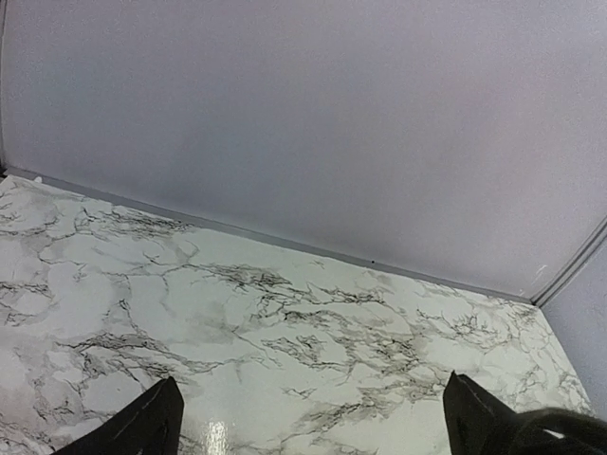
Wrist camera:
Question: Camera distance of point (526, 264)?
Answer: Close to 600 mm.

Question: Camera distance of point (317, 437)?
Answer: Close to 255 mm.

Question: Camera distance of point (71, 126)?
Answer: Close to 331 mm.

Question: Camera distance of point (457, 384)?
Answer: Close to 84 mm.

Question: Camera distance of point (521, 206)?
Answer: Close to 492 mm.

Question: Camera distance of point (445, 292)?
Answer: Close to 527 mm.

